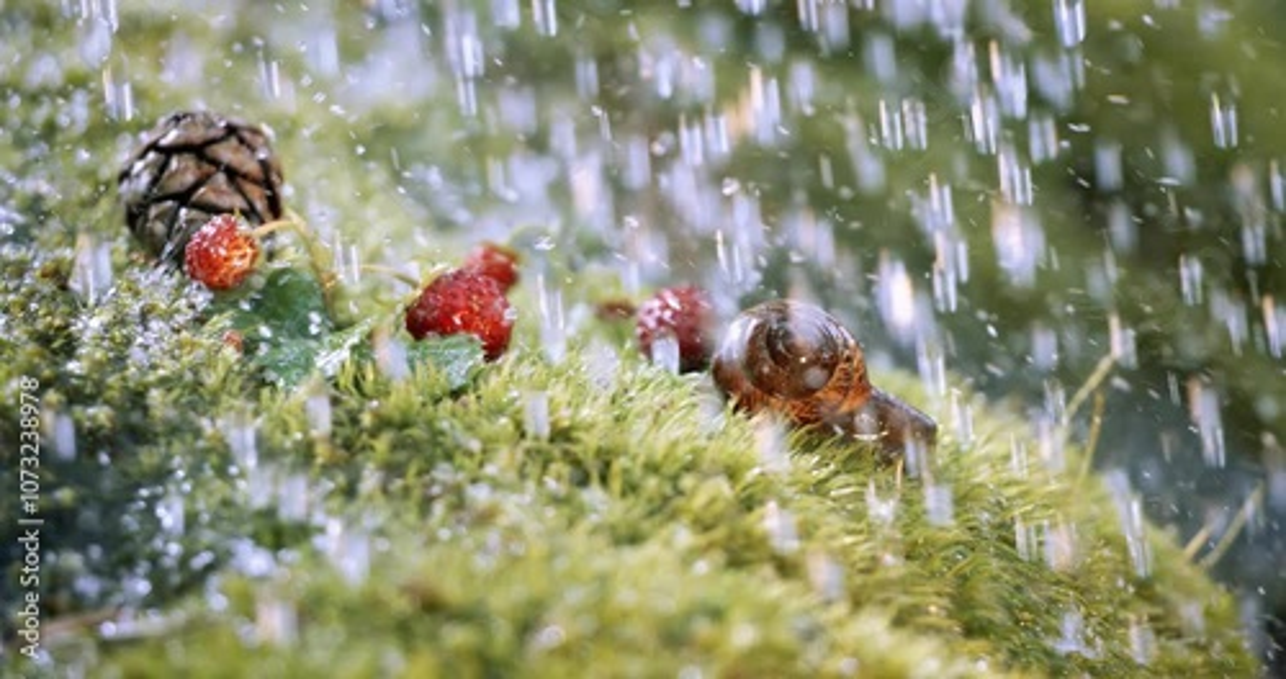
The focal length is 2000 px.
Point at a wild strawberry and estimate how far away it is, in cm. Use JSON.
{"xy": [464, 309], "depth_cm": 29.8}
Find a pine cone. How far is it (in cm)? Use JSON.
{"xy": [199, 178], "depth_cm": 32.1}
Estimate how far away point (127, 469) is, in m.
0.262
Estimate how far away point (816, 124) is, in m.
0.480
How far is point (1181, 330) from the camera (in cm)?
47.4
